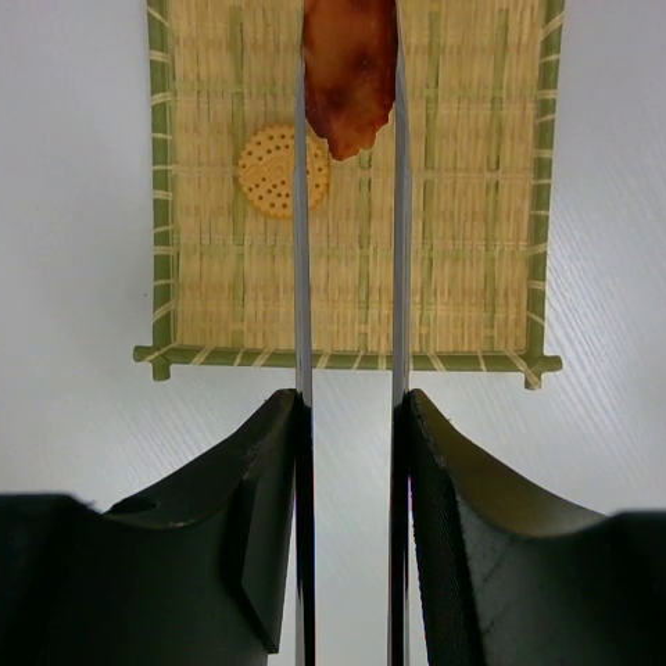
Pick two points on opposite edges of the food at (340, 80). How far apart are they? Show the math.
Physical size ~ 3.3 cm
Edge pixels: (305, 80), (394, 80)
Size in pixels = 394 - 305 = 89 px
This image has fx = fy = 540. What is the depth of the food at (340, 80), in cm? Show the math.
Distance = focal length * physical size / size in pixels = 540 * 3.3 / 89 = 20.0 cm
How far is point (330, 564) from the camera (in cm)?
32.5
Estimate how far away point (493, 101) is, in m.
0.285
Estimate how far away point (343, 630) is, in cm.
33.1
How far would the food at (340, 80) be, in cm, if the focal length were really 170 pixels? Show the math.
Distance = focal length * physical size / size in pixels = 170 * 3.3 / 89 = 6.3 cm
